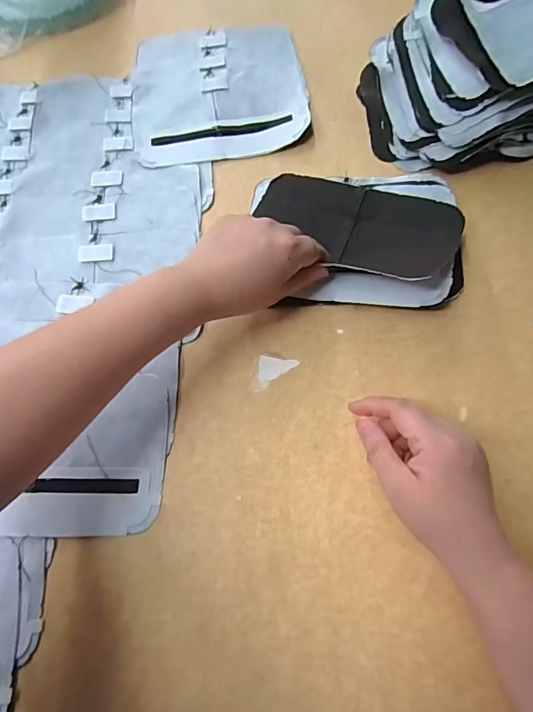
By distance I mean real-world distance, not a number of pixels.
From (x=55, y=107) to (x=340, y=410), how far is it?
1.539 feet

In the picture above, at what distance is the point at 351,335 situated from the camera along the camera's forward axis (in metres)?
0.39

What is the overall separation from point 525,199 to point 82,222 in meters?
0.44

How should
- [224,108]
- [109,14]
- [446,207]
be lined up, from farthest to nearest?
[109,14] > [224,108] > [446,207]

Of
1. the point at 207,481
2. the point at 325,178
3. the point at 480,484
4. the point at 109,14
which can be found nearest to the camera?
the point at 480,484

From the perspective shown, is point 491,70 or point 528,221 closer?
point 491,70

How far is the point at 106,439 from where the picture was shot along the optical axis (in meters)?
0.36

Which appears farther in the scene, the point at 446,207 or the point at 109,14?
the point at 109,14

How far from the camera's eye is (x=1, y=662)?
11.96 inches

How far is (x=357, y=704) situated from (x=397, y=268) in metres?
0.33

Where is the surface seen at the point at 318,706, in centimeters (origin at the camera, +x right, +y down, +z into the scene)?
(3.5, 23.5, 29.1)

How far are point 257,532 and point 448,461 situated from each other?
151mm

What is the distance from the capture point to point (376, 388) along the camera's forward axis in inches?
14.55

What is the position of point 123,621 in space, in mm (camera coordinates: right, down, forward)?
(-104, 193, 316)

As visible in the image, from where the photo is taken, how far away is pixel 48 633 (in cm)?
31.4

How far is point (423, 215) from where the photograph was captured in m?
0.41

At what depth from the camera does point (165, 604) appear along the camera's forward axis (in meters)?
0.32

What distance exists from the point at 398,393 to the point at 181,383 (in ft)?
0.61

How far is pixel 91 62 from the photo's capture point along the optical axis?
0.56 meters

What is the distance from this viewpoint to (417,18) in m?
0.41

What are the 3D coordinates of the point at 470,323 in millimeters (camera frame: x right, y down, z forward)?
(181, -28, 385)

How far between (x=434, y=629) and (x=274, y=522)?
13.1 cm

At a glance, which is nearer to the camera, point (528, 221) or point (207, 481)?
point (207, 481)
